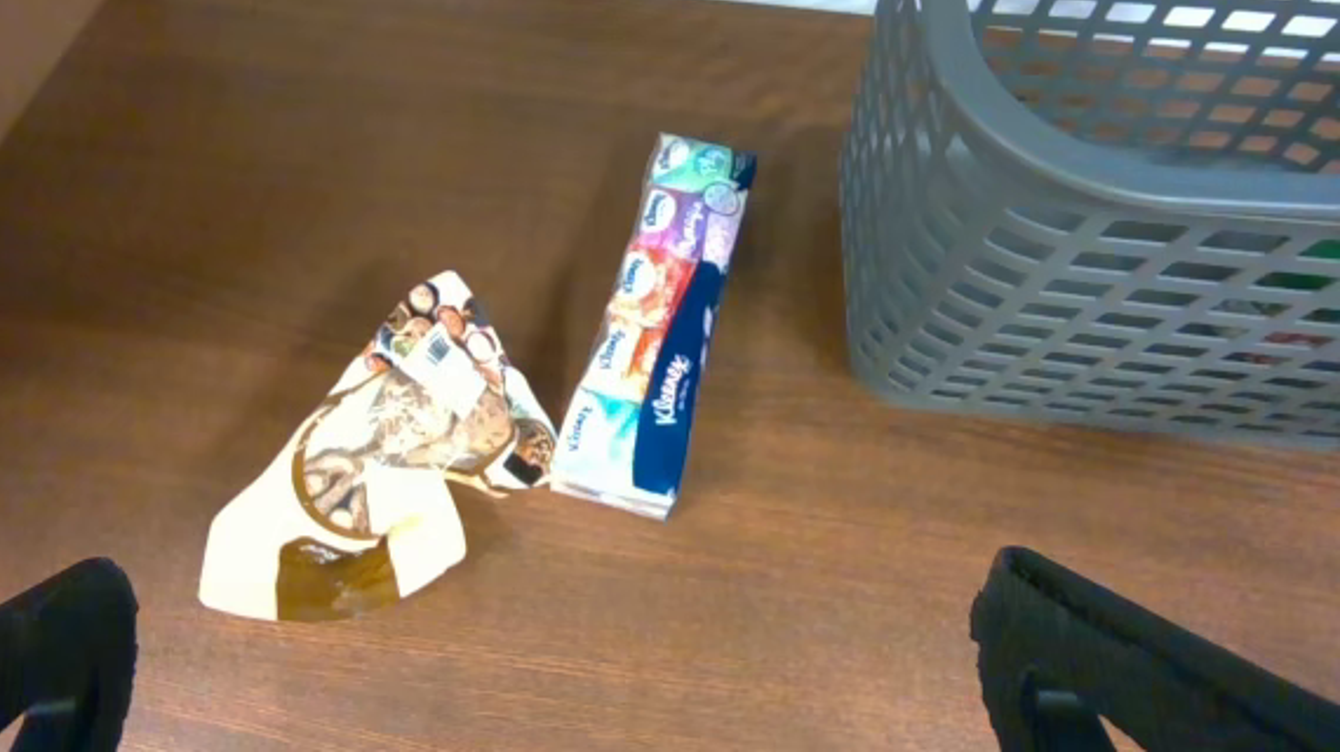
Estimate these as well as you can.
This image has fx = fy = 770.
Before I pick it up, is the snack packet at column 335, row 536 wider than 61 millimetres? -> Yes
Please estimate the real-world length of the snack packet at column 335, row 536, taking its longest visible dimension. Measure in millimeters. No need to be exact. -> Estimated 191 millimetres.
